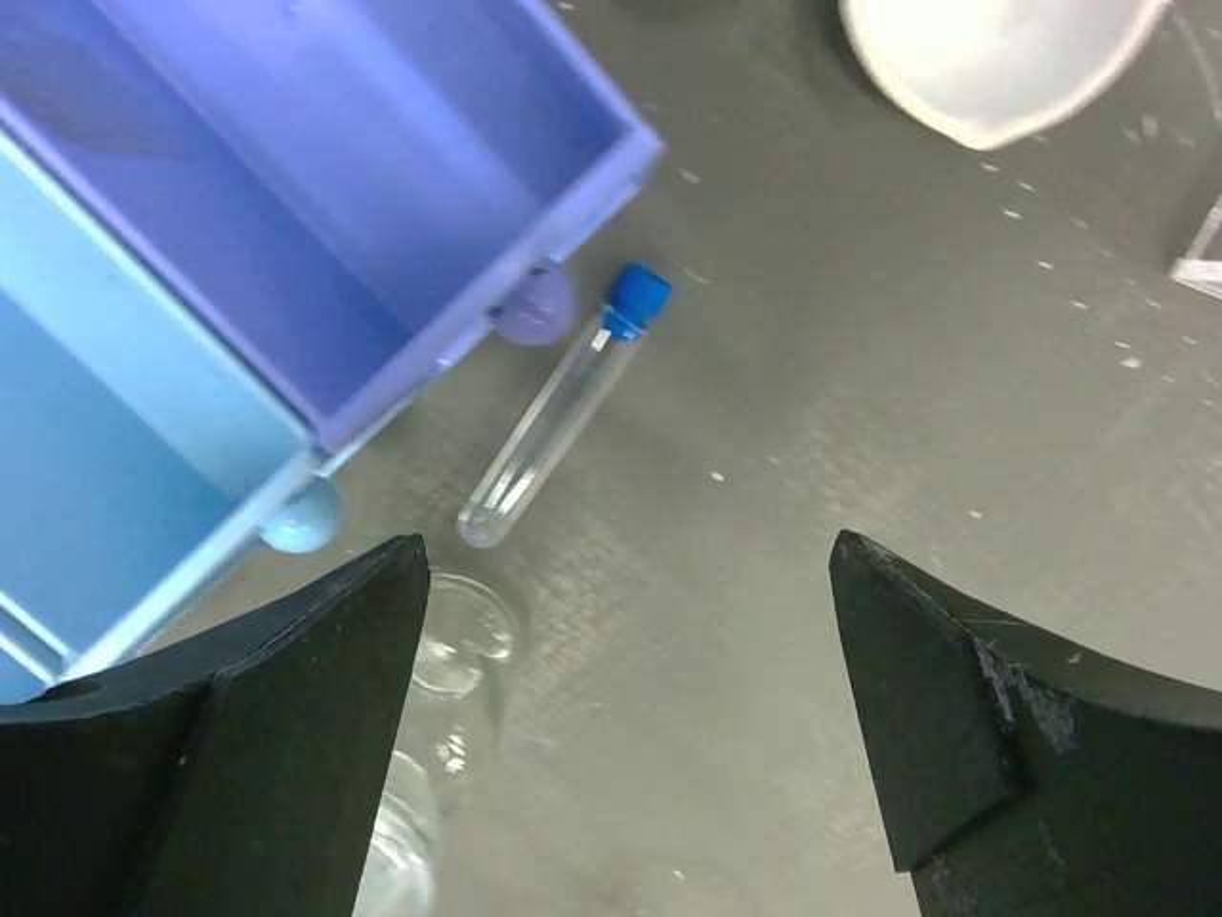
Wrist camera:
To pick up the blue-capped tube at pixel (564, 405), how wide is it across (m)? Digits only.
0.015

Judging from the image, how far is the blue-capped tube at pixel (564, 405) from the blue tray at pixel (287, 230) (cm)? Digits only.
8.0

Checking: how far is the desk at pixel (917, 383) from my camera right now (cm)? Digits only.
19.7

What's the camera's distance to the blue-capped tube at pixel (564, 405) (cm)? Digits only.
20.3

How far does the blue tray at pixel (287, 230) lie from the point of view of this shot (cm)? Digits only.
17.5

